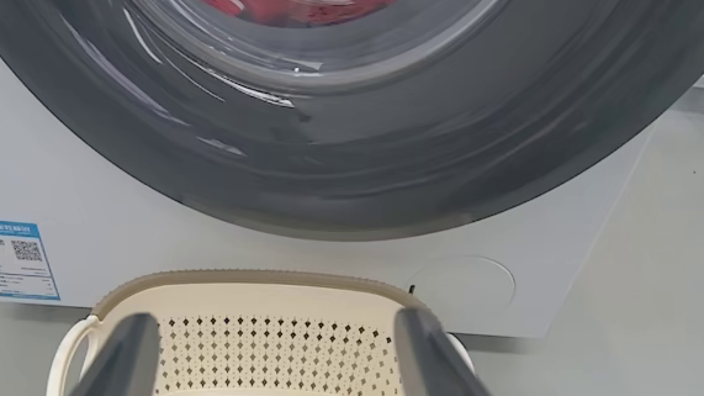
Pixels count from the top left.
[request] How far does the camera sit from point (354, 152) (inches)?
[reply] I'd estimate 16.7 in.
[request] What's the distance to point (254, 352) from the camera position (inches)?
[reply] The camera is 20.8 in from point (254, 352).
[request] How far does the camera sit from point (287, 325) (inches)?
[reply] Roughly 20.4 in from the viewpoint.
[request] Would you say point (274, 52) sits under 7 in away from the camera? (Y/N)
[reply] N.
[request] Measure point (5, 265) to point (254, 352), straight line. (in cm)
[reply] About 25.5 cm apart.
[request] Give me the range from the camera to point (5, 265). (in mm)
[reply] Close to 541 mm.
